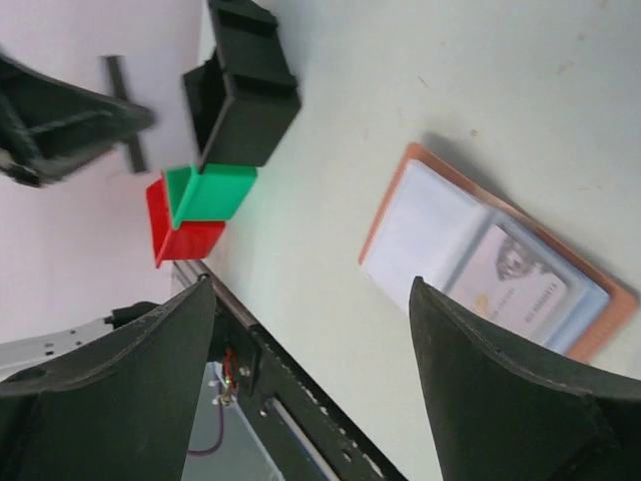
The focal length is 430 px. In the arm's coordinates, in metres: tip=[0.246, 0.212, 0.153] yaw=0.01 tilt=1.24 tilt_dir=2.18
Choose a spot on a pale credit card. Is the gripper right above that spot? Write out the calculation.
Pale credit card: at (510, 290)
Spot straight below the gripper: (531, 275)
Error right in the image ≈ -0.013 m
Error up in the image ≈ -0.008 m
Image right, in the arm's axes = (cos(yaw), sin(yaw)) = (cos(0.01), sin(0.01)) = (1.000, 0.010)
Image up, in the arm's axes = (-sin(yaw), cos(yaw)) = (-0.010, 1.000)
Move = error right × image right + error up × image up = -0.013 × (1.000, 0.010) + (-0.008) × (-0.010, 1.000) = (-0.013, -0.008) m
New position = tip + move = (0.246, 0.212) + (-0.013, -0.008) = (0.233, 0.204) m
Length of the move = √((-0.013)² + (-0.008)²) = 0.015 m
Lined up (within 0.02 m)? 0.015 < 0.02, so yes
